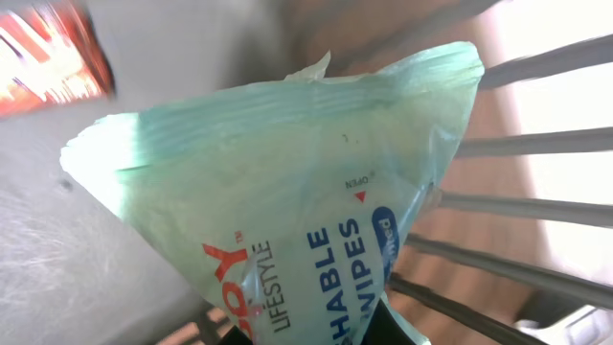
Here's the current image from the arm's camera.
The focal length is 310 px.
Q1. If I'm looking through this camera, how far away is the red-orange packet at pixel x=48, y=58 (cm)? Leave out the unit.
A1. 16.9

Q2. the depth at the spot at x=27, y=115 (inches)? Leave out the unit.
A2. 6.9

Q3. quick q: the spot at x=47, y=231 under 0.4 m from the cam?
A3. Yes

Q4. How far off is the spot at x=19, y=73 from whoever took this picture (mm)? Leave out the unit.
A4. 162

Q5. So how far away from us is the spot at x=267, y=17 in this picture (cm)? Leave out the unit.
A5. 24.6

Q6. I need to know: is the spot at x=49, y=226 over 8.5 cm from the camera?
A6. Yes

